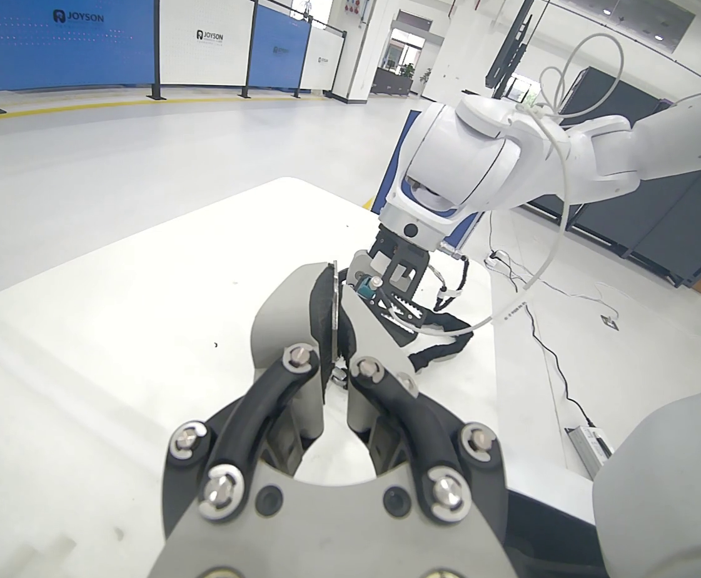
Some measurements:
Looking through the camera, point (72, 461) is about 0.215 meters away.
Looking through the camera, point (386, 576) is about 0.050 meters away.
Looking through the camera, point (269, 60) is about 3.814 meters away.
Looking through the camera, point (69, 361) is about 0.273 meters away.
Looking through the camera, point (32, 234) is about 1.116 meters away.
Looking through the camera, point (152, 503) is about 0.215 meters away.
